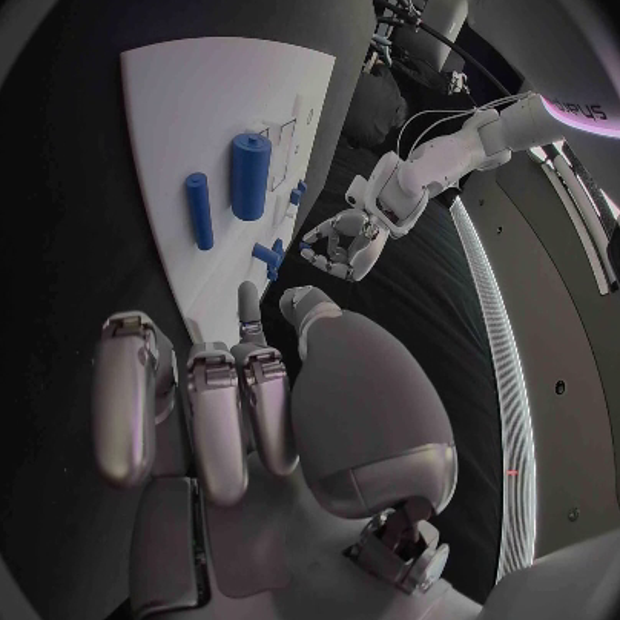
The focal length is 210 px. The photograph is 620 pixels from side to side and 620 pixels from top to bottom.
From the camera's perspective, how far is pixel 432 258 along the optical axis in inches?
63.33

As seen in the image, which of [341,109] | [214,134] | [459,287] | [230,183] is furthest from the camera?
[459,287]

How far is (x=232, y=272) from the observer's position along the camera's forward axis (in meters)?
0.251

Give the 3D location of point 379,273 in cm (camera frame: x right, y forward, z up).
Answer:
(44.7, 127.6, 18.7)

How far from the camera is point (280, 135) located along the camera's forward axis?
18.3 centimetres

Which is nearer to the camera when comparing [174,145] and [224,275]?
[174,145]

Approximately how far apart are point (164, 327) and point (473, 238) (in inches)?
118.99

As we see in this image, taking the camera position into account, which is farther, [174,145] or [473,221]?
[473,221]

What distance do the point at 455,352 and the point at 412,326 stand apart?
15.23 inches

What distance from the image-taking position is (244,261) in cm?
28.1

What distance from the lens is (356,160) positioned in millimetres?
2239

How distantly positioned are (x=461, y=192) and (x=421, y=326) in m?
2.700

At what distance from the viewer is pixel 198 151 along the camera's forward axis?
11.3cm

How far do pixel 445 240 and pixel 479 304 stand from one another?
668 millimetres

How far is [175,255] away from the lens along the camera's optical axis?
0.434 feet

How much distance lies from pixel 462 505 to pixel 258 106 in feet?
4.407

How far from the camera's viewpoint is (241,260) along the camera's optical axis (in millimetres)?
267

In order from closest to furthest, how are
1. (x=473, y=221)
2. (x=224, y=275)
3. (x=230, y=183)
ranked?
(x=230, y=183), (x=224, y=275), (x=473, y=221)

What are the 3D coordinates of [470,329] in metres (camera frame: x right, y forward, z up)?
(1.268, 1.346, -0.107)

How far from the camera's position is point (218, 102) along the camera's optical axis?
0.107 meters

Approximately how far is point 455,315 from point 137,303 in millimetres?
1743

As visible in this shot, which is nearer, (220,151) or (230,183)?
(220,151)

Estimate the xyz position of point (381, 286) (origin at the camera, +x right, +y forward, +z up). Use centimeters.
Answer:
(43.8, 122.6, 11.9)
